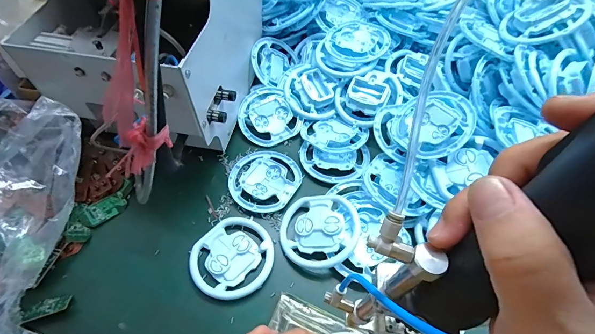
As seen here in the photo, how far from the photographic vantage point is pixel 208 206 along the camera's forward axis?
1.502 feet

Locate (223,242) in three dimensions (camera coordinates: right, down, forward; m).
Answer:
(-0.096, 0.098, 0.421)

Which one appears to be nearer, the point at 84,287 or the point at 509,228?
the point at 509,228

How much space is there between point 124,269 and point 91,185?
139 mm

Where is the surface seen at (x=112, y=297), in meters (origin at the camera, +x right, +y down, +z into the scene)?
(-0.227, 0.159, 0.390)

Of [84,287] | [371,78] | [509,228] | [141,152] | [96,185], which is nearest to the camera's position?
[509,228]

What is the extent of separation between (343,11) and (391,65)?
15.2cm

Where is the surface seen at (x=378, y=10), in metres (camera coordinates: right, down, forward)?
(0.144, -0.279, 0.591)

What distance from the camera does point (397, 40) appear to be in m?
0.591

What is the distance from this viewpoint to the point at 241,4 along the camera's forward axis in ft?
1.599

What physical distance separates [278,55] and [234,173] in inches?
9.82

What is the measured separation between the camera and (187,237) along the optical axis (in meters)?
0.436

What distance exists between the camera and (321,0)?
1.927ft

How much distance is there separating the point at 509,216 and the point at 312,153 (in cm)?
40.7

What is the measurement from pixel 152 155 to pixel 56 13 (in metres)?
0.317

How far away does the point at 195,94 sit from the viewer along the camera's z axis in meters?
0.374

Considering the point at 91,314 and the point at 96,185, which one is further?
the point at 96,185

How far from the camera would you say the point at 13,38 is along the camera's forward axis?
1.187 feet

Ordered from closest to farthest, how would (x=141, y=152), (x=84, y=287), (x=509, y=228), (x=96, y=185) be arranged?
(x=509, y=228) < (x=141, y=152) < (x=84, y=287) < (x=96, y=185)

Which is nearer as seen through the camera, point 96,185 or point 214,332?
point 214,332

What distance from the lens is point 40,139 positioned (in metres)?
0.365

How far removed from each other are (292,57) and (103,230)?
1.404 ft

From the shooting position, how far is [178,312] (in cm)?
37.6
